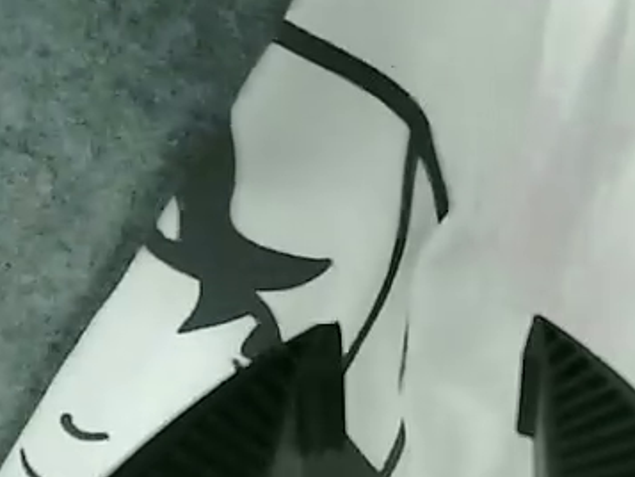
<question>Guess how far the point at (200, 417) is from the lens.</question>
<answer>11.0 centimetres, roughly.</answer>
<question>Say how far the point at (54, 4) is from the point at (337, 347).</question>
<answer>About 9.0 centimetres apart.</answer>
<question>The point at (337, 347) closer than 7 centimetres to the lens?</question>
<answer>no</answer>
